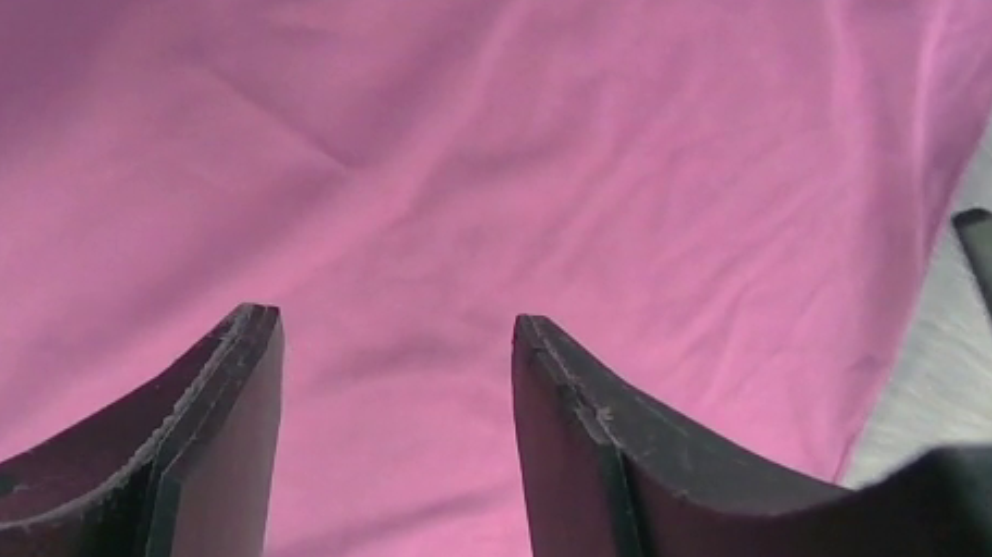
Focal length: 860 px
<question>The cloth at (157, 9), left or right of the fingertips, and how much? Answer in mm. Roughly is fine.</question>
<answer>Left by 51 mm.</answer>
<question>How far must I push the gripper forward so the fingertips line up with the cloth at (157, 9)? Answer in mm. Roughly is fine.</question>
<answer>70 mm.</answer>
